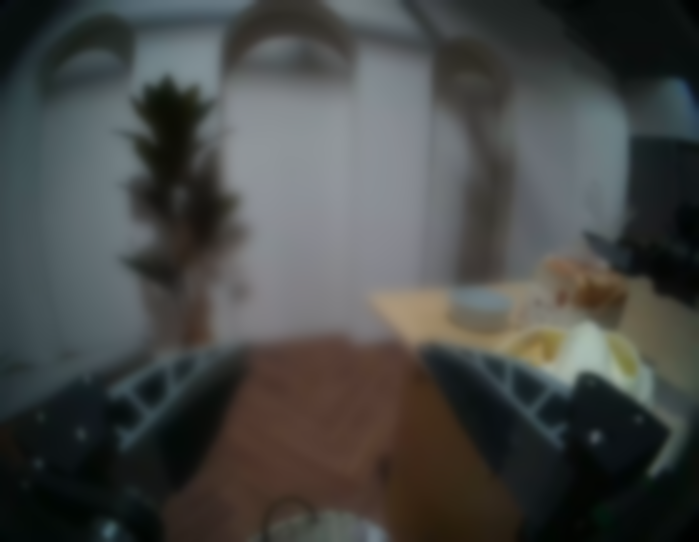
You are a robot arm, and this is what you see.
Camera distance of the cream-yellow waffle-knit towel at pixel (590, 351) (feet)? Depth: 0.7 ft.
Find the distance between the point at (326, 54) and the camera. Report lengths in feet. Around 5.1 ft.
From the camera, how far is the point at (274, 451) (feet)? Approximately 3.2 ft.
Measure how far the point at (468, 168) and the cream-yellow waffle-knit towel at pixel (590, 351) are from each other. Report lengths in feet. About 7.0 ft.
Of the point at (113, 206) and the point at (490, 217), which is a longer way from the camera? The point at (490, 217) is deeper.
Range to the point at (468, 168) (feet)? I'd say 6.6 ft.
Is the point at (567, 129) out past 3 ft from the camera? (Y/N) Y
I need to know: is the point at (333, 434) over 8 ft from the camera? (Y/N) N
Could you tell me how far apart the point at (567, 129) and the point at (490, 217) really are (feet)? Straight line: 3.8 ft.
